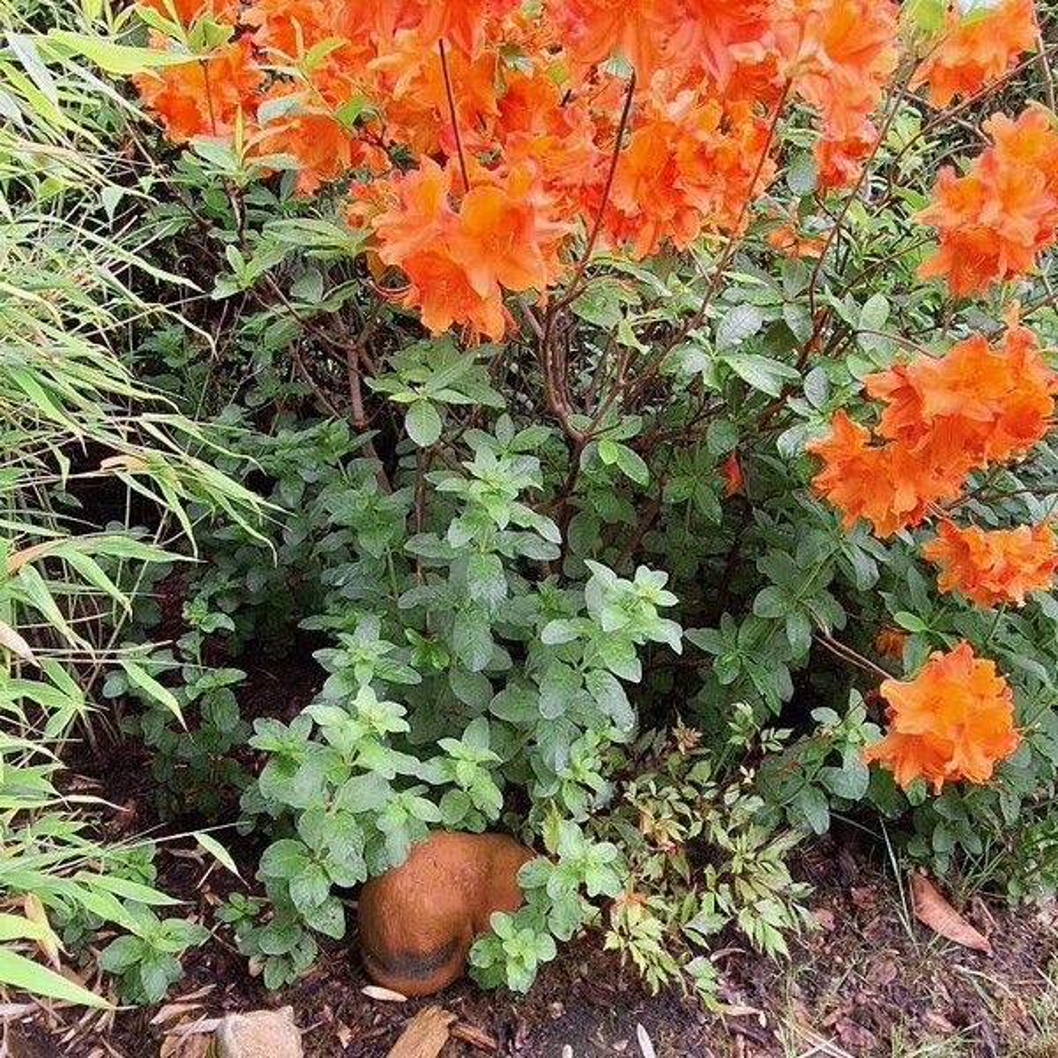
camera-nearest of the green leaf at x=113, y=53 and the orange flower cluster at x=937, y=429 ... the green leaf
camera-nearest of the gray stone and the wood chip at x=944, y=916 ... the gray stone
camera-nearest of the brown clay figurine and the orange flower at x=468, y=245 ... the orange flower
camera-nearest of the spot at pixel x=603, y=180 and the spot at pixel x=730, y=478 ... the spot at pixel x=603, y=180
